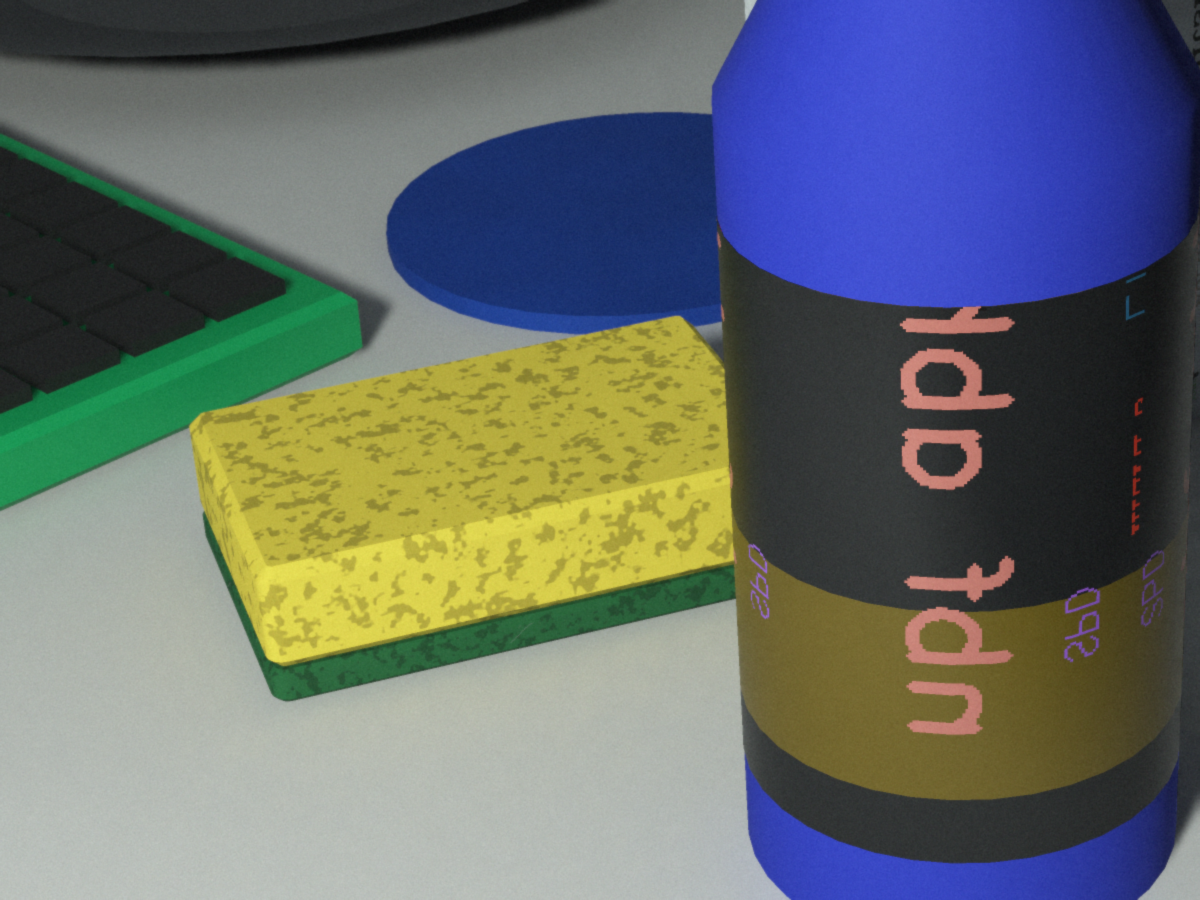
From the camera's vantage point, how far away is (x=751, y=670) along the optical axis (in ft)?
1.304

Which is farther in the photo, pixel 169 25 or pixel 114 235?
pixel 169 25

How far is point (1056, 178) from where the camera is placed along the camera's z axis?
340 millimetres

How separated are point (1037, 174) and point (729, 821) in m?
0.125

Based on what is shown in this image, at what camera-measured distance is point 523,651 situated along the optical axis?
1.532 ft

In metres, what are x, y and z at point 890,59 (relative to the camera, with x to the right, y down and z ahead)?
(0.034, -0.046, 0.341)

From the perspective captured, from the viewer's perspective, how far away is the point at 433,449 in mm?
477

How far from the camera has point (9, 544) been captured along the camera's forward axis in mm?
508

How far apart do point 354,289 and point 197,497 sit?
0.279 feet

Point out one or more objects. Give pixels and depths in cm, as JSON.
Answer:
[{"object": "sponge", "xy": [471, 505], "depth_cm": 46.0}]

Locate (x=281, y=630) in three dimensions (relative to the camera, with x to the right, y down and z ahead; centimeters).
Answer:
(-4.9, 2.8, 45.1)

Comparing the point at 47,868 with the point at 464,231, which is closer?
the point at 47,868

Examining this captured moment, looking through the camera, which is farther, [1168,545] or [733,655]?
[733,655]

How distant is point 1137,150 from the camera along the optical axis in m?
0.344

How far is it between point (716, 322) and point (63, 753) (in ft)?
0.564

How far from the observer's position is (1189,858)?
409mm

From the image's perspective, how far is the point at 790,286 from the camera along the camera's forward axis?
0.356 m

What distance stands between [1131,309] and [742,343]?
0.049 m
